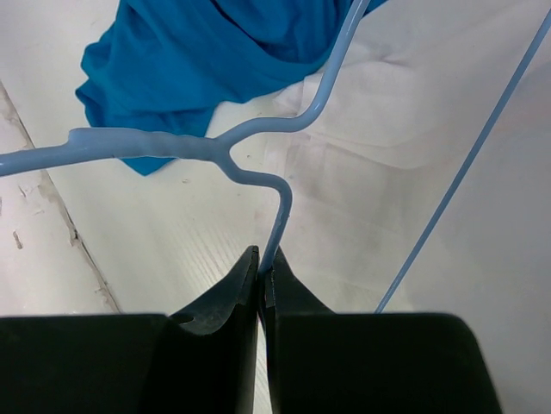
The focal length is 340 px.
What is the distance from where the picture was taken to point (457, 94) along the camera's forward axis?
0.271 meters

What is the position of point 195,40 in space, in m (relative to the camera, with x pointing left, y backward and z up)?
(0.066, -0.272, 0.136)

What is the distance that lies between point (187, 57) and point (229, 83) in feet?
0.125

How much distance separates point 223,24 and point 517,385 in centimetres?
37.8

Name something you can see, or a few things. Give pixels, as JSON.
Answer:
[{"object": "pale-blue wire hanger", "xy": [156, 145]}]

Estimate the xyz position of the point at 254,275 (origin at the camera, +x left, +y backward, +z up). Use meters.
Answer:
(0.007, -0.108, -0.021)

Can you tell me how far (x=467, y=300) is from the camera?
0.278 meters

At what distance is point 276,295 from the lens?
3.53 inches

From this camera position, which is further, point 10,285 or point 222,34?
point 10,285

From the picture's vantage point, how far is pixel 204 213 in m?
0.303

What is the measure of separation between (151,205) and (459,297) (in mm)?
278

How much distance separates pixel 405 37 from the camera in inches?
10.90

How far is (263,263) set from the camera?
0.120 m

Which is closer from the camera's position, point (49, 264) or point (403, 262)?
point (403, 262)

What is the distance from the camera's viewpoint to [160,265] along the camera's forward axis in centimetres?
30.9

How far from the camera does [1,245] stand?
322mm

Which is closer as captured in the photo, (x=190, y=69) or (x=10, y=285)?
(x=190, y=69)

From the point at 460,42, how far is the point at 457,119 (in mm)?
63
